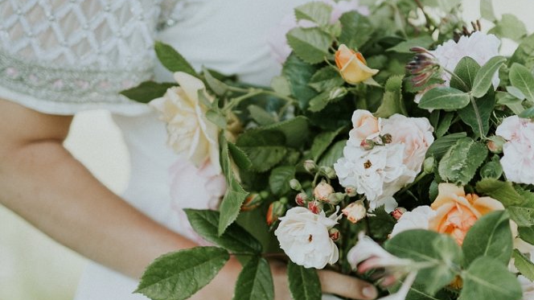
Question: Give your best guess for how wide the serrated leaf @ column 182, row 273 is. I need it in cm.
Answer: 3.7

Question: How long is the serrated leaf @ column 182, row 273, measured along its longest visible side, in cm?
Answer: 7.4

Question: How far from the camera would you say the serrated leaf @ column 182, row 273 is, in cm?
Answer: 95.6

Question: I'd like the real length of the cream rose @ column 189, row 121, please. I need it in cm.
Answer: 8.6

